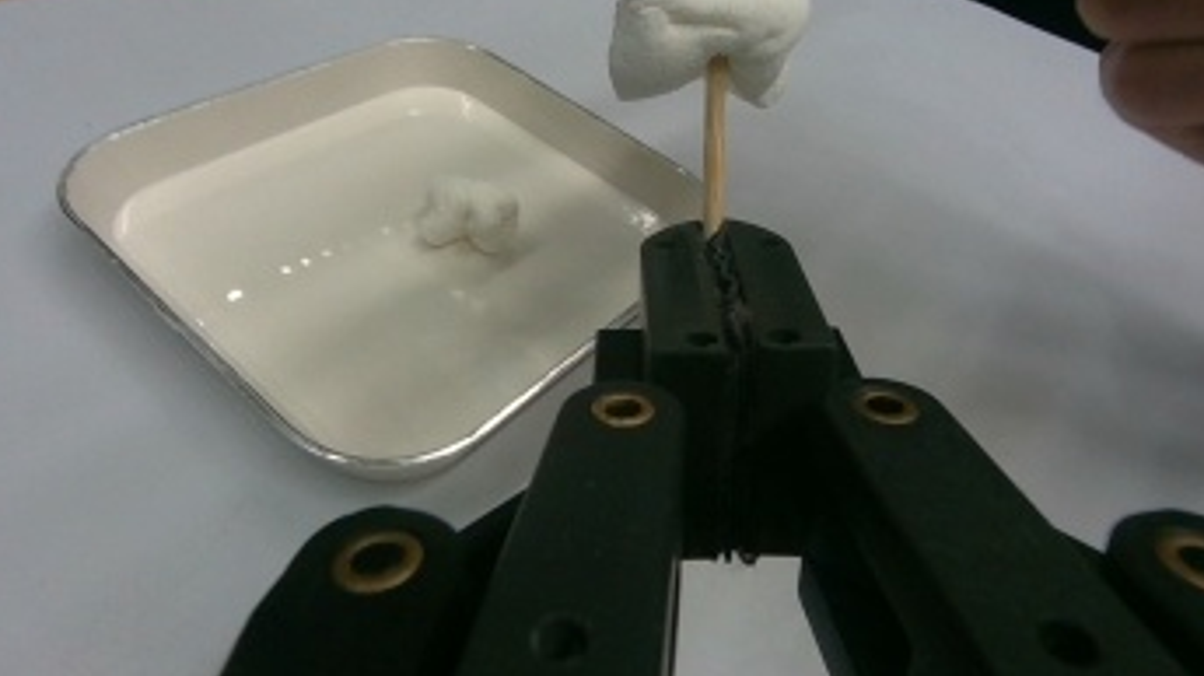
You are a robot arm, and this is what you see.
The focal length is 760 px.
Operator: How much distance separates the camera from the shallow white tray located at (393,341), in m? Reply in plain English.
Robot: The camera sees the shallow white tray located at (393,341) at a depth of 0.206 meters.
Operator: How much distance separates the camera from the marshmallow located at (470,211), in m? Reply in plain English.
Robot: The camera sees the marshmallow located at (470,211) at a depth of 0.235 meters.
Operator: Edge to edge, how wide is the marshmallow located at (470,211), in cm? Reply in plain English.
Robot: The marshmallow located at (470,211) is approximately 1.8 centimeters in width.
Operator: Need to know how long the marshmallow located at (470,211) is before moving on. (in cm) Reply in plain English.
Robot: The span of the marshmallow located at (470,211) along its longest direction is 2.8 centimeters.
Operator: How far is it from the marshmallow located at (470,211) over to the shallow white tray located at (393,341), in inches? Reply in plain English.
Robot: Measured in 3D, the distance from the marshmallow located at (470,211) to the shallow white tray located at (393,341) is 1.9 inches.
